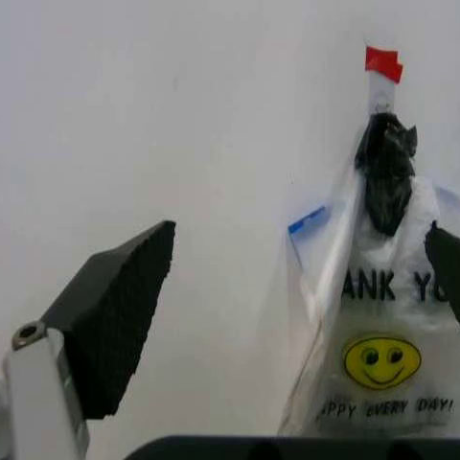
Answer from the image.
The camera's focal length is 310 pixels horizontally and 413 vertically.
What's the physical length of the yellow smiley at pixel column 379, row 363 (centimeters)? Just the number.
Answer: 11.1
